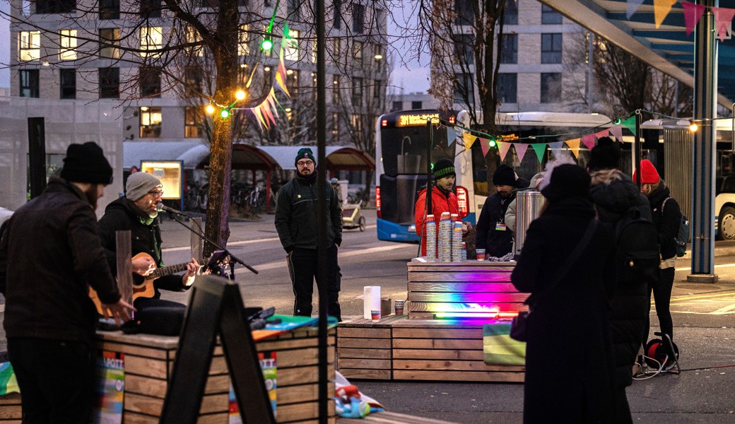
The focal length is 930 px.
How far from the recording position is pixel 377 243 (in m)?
26.7

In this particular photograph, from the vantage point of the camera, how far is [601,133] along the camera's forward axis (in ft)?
47.6

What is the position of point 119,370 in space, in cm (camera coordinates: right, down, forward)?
(-128, 82, 477)

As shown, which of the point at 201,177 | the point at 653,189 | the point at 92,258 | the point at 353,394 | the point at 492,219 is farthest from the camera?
the point at 201,177

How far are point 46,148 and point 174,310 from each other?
740 inches

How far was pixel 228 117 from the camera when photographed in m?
12.1

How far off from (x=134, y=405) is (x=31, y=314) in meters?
0.69

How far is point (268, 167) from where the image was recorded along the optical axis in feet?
149

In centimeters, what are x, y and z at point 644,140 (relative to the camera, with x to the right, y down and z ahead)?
(797, -206, 2659)

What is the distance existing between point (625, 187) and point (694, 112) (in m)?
11.4

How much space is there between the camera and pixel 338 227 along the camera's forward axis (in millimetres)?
10086

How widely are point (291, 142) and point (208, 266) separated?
5304 cm

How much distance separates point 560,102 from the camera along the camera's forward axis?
2761 inches

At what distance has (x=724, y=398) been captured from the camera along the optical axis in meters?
7.39

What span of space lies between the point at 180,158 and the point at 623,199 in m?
43.0

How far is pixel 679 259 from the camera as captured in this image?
68.8 feet

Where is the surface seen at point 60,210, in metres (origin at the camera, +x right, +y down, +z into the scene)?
(-1.51, -0.01, 4.56)

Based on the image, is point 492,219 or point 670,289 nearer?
point 670,289

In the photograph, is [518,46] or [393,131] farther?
[518,46]

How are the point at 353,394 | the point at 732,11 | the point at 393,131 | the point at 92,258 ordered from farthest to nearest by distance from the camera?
1. the point at 393,131
2. the point at 732,11
3. the point at 353,394
4. the point at 92,258

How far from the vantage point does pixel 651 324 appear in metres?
10.9

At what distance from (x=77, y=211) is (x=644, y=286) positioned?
140 inches

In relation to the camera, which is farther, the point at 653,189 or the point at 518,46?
the point at 518,46
